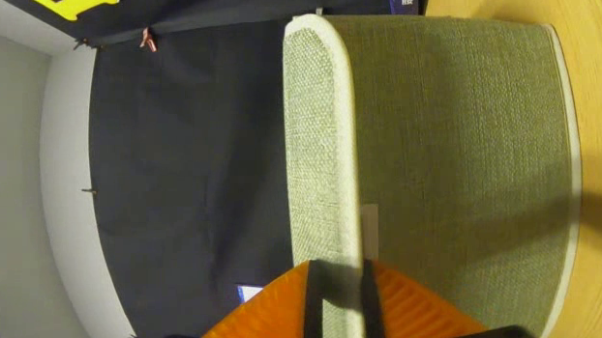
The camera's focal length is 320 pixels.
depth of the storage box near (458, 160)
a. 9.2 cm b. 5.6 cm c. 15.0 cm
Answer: c.
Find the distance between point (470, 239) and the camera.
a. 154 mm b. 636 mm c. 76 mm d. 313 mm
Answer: a.
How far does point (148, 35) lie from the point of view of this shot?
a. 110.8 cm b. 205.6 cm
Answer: a.
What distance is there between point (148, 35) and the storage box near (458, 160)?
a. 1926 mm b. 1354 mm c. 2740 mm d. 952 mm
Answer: b.
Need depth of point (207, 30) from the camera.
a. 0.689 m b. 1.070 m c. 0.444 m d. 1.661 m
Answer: b.
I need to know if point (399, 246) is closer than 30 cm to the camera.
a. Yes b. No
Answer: a.
